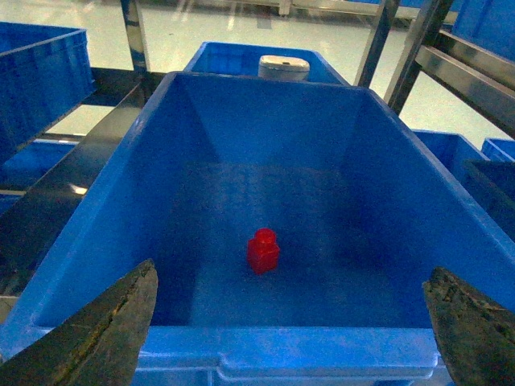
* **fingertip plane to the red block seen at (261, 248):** 24 cm
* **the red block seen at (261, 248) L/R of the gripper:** left
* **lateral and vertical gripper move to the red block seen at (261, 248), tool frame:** left: 1 cm, down: 19 cm
